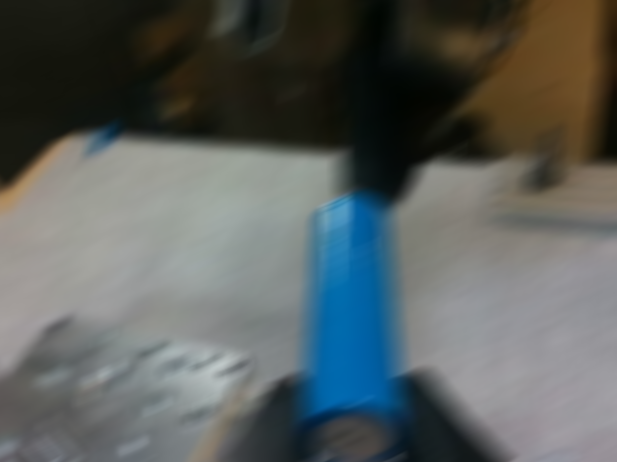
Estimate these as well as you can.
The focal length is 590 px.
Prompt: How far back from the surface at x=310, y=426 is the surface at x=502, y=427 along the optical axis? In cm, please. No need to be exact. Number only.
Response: 33

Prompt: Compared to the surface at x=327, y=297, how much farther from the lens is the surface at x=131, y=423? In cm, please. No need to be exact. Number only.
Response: 30

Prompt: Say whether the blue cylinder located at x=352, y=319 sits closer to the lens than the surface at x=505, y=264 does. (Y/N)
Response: Y.

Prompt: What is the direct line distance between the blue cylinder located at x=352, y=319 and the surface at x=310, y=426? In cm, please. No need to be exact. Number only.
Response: 2

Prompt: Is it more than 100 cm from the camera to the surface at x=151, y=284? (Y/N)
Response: N.

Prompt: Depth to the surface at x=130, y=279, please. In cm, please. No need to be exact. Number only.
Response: 57

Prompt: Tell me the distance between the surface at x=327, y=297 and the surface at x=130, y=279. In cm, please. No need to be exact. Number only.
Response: 51

